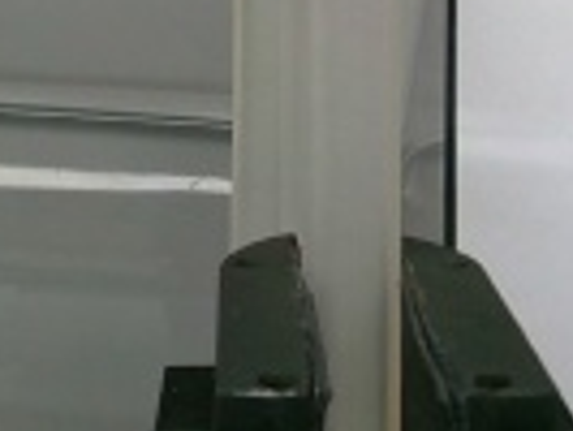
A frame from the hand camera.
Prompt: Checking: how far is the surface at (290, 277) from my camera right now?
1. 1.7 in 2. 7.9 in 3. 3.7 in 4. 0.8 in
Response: 3.

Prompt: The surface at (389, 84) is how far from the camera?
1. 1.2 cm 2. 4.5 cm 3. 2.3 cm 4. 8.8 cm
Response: 4.

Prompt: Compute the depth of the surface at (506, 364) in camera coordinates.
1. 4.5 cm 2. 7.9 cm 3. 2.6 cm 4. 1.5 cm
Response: 2.

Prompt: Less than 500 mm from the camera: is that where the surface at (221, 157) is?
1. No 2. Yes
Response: 2.

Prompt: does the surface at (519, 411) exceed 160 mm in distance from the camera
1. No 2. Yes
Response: 1.

